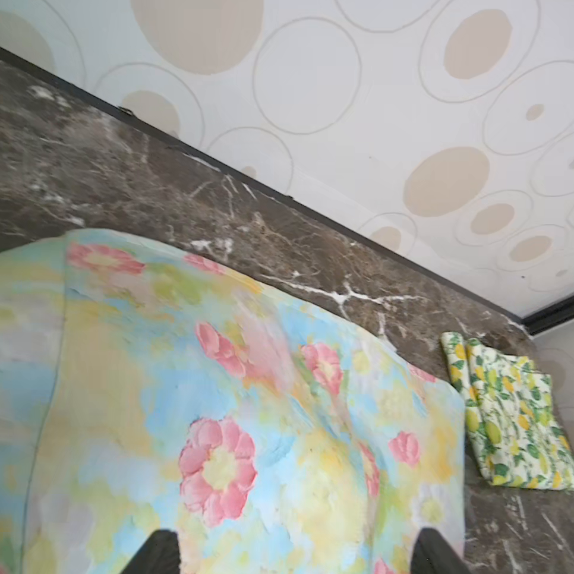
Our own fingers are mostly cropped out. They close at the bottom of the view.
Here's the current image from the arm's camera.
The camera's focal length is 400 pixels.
1. Do we move right or left to line up with the cloth at pixel (221, 433)?
left
2. The cloth at pixel (221, 433) — how far ahead of the fingertips along the approach axis? A rough figure will do.
0.11 metres
